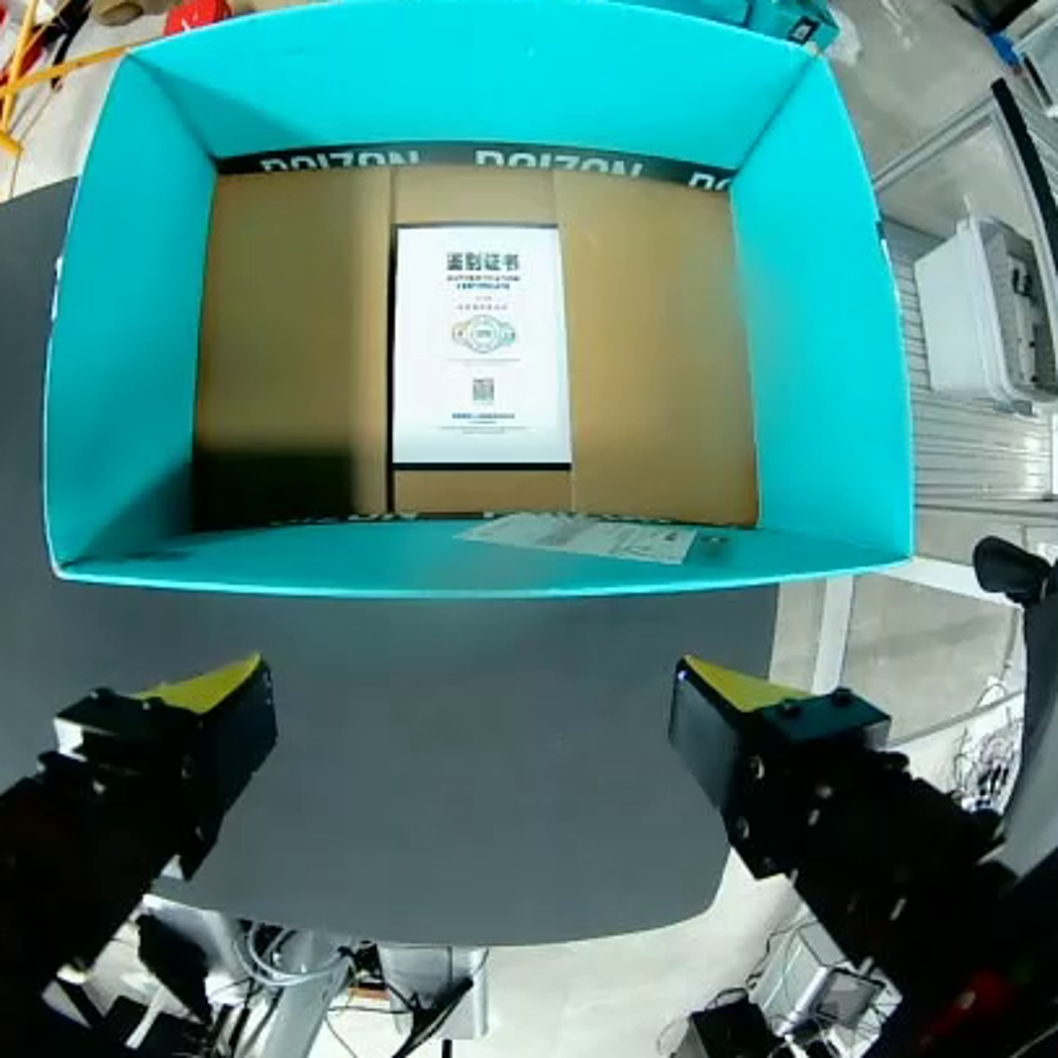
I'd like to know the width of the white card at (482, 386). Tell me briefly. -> About 0.111m.
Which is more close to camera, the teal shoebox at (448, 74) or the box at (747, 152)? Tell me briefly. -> The teal shoebox, by the look of it.
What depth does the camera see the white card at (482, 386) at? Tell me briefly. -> Depth: 0.345m.
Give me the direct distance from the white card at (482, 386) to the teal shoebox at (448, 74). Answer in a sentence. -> They're about 0.198m apart.
